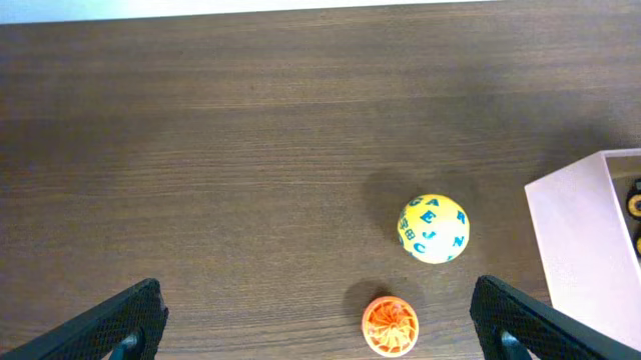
In a sideways sweep starting at the far right edge of the camera view, does the gripper line up with the yellow ball before or after its current spot? before
For a narrow frame that holds only half the photo, left or right, which half should go in so the yellow ball is excluded? left
If someone viewed this photo upside down, would the orange lattice toy look lower than the yellow ball to them? no
